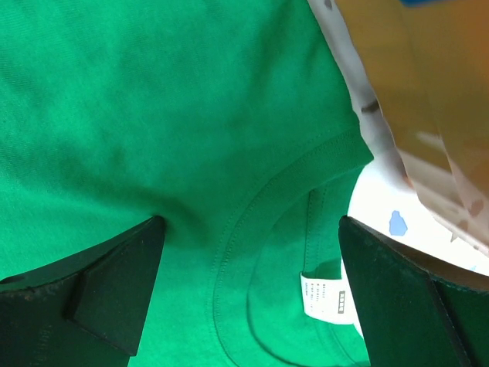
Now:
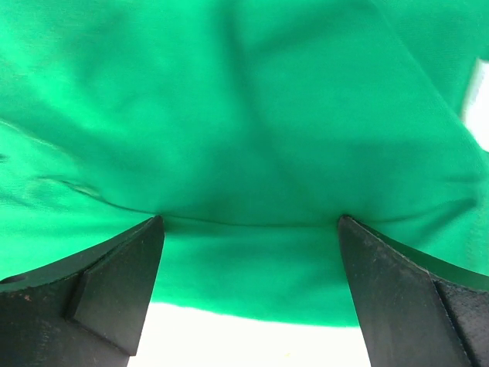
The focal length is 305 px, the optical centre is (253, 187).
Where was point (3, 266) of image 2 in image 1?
out of view
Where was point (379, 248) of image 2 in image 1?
on the gripper
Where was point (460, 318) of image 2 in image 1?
on the gripper
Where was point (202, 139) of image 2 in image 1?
out of view
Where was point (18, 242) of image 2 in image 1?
out of view
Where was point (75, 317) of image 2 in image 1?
on the gripper
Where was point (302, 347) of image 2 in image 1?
out of view
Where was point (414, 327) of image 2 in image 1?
on the gripper
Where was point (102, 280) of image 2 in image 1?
on the gripper
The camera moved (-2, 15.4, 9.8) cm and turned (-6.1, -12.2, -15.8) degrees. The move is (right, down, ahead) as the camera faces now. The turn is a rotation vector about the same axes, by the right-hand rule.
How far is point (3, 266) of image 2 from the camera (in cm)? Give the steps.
Match in image 1: out of view, so can't triangulate
Depth: about 17.3 cm
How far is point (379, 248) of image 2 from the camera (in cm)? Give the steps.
Match in image 1: it moves with the camera, so can't triangulate
Depth: about 10.2 cm
